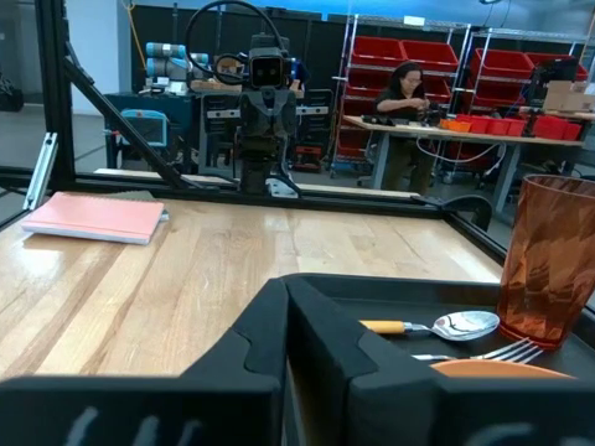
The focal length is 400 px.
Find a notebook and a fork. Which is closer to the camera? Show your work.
Notebook: at (77, 216), depth ≈ 58.8 cm
Fork: at (523, 351), depth ≈ 38.1 cm
Compare the depths: 38.1 < 58.8
Answer: fork
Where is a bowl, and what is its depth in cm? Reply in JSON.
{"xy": [462, 367], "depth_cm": 30.3}
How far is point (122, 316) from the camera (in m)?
0.393
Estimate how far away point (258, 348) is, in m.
0.067
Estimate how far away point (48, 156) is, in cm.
67.7
